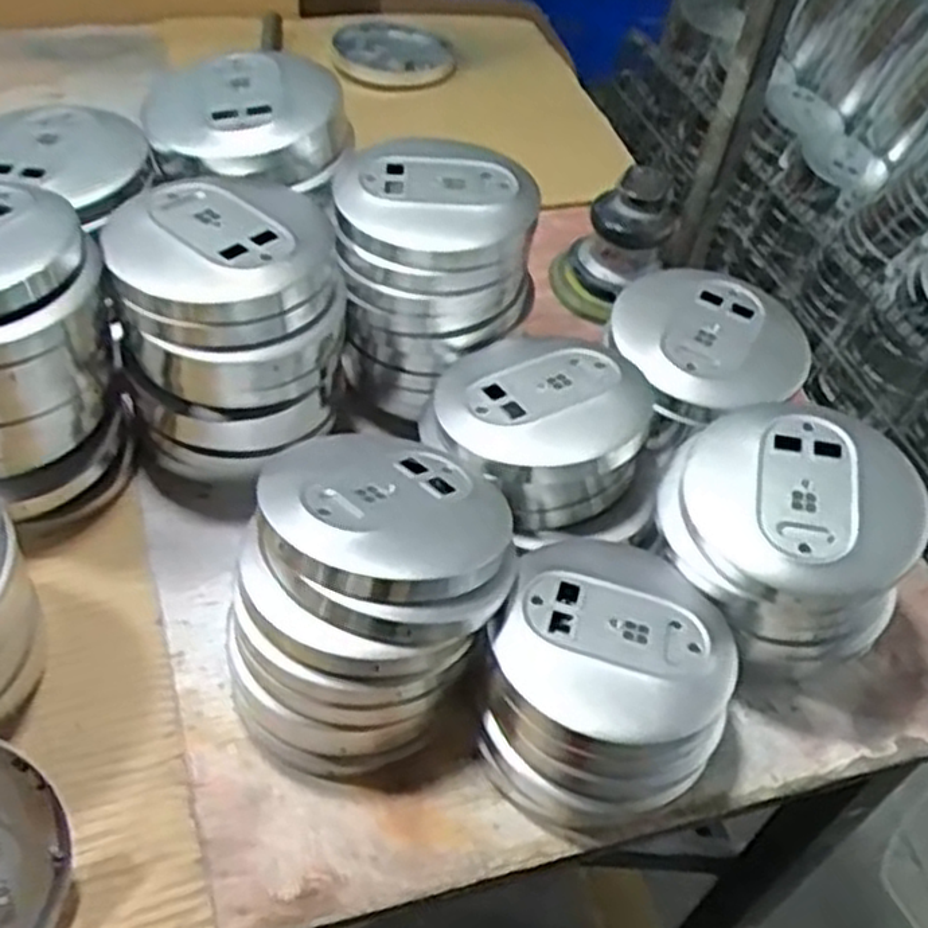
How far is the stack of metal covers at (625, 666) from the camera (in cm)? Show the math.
Opposite edges: (606, 541), (606, 827)
Actual size ≈ 16.3 cm
Size in pixels = 827 − 541 = 286 px
Focal length ≈ 970 px
Depth = focal length × actual size / size in pixels = 970 × 16.3 / 286 = 55.3 cm
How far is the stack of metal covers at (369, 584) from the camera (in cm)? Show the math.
Opposite edges: (361, 434), (361, 775)
Actual size ≈ 19.2 cm
Size in pixels = 775 − 434 = 341 px
Depth = focal length × actual size / size in pixels = 970 × 19.2 / 341 = 54.6 cm
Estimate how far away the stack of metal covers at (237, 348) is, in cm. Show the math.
Opposite edges: (218, 178), (218, 481)
Actual size ≈ 20.1 cm
Size in pixels = 481 − 178 = 303 px
Depth = focal length × actual size / size in pixels = 970 × 20.1 / 303 = 64.3 cm
